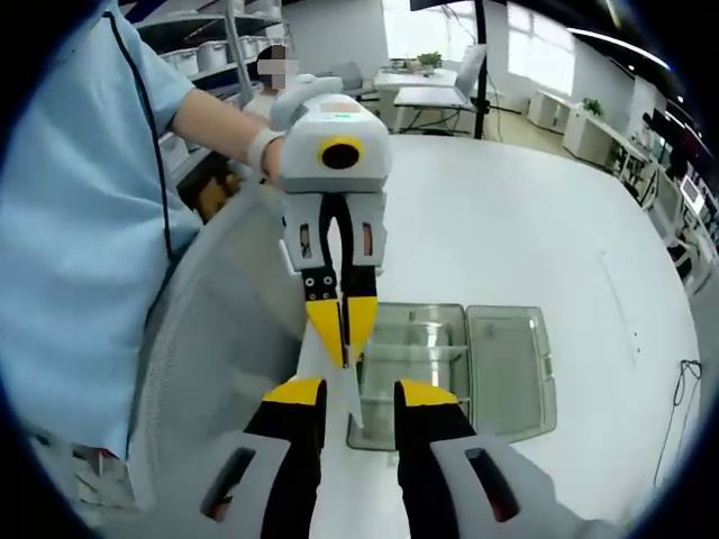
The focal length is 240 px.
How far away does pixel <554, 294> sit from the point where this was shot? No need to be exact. 11 in
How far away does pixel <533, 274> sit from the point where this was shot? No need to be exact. 12 in
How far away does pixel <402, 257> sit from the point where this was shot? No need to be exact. 14 in
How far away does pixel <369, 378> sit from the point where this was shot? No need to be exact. 10 in
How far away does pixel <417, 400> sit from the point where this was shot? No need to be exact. 3 in
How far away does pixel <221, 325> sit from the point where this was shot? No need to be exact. 10 in
